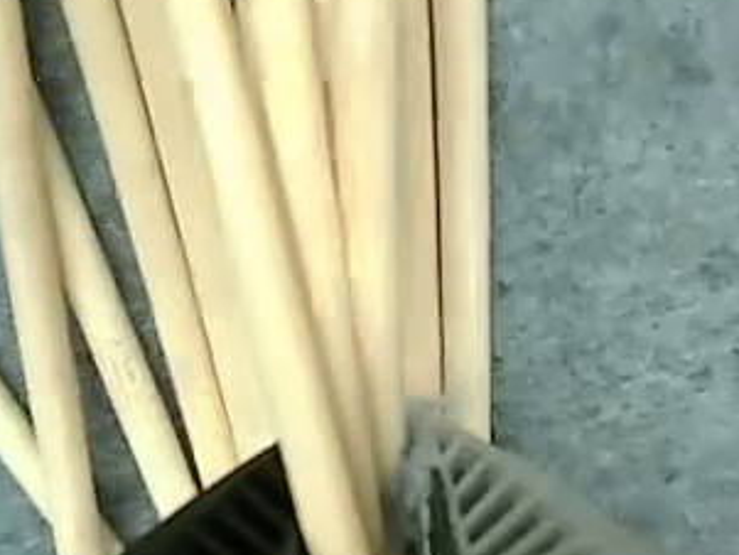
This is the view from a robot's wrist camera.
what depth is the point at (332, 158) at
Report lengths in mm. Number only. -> 113
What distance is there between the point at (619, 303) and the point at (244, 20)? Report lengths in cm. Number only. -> 5.7
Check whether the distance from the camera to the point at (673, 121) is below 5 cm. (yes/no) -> No
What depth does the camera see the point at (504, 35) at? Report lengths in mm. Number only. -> 117
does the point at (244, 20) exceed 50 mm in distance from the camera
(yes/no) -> Yes
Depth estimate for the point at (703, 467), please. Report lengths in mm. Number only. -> 142
